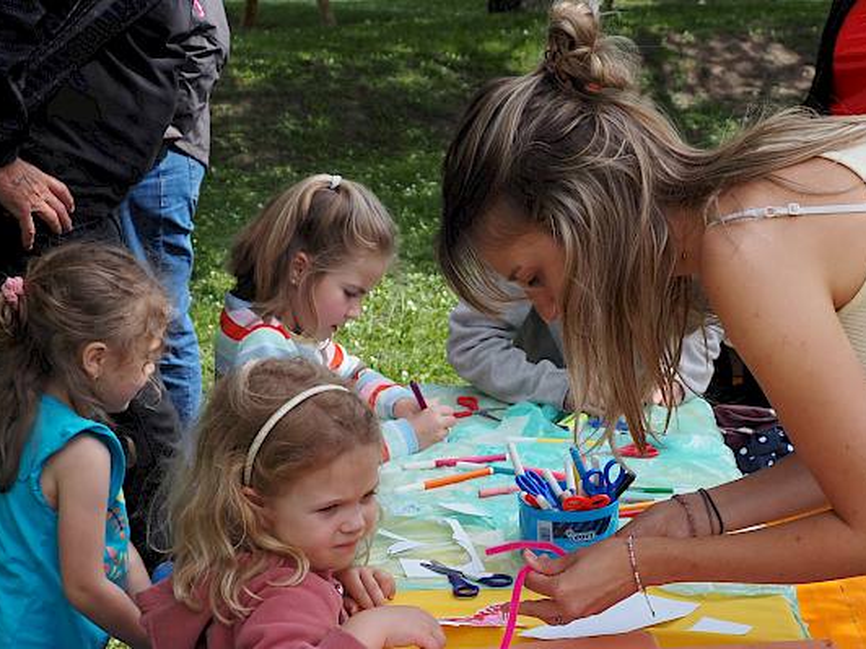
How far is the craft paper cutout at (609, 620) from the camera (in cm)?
221.5
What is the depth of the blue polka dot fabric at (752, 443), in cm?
361.9
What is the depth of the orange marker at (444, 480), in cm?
288.3
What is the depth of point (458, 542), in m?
2.46
